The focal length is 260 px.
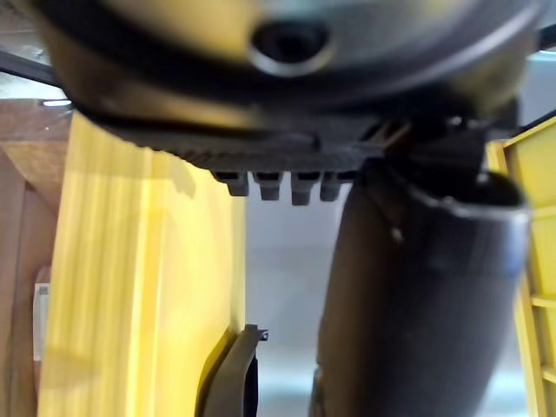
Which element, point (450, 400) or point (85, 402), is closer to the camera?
point (450, 400)

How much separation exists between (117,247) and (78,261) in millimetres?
19

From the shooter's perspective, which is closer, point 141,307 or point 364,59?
point 364,59

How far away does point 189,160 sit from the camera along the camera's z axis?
0.070m

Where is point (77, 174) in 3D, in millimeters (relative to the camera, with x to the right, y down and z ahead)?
(-116, -26, 143)

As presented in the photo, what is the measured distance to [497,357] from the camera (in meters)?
0.045

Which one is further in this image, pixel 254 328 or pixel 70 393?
pixel 254 328

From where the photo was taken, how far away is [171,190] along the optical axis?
0.590 ft

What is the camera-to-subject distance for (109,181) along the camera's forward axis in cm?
15.0

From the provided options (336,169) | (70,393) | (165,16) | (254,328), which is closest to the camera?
(165,16)

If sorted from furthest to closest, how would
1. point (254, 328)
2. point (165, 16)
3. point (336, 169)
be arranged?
point (254, 328), point (336, 169), point (165, 16)

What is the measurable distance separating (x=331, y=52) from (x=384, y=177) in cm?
2.4

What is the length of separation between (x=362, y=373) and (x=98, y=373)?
5.91 inches

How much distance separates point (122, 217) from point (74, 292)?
46 millimetres

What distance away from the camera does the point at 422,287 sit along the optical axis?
0.145ft

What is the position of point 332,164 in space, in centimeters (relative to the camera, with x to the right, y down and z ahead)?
(1.1, -1.5, 6.7)

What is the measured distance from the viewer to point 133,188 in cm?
15.8

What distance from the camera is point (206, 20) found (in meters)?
0.039

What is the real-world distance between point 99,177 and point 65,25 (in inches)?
5.18

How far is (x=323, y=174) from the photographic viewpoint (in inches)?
3.94

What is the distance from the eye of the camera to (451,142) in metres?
0.053

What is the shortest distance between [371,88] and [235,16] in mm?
25

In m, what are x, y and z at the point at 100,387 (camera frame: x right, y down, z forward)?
(-0.100, 0.088, 0.137)
